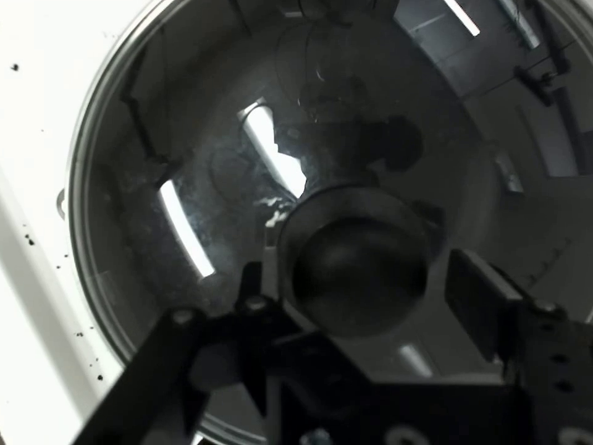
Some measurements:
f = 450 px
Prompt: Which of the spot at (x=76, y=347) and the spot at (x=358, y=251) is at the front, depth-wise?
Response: the spot at (x=358, y=251)

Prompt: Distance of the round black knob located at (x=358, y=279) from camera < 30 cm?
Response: yep

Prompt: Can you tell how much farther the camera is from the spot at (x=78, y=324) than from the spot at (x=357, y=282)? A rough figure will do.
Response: 20 cm

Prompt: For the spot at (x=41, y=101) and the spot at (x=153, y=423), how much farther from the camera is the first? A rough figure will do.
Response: 22 cm

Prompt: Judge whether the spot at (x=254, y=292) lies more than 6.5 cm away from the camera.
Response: yep

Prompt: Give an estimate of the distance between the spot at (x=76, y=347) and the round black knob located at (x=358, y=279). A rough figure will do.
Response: 29 cm

